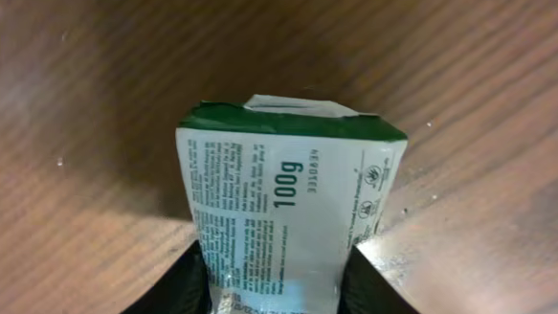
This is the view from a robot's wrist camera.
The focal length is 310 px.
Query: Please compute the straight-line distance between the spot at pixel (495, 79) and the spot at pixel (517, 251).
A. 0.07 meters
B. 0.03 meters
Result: A
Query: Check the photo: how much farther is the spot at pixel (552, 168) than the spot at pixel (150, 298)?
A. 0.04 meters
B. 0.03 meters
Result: A
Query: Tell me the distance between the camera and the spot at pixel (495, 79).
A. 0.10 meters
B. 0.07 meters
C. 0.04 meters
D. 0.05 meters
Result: A
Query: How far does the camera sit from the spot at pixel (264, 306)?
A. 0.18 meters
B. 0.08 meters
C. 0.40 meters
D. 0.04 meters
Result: B
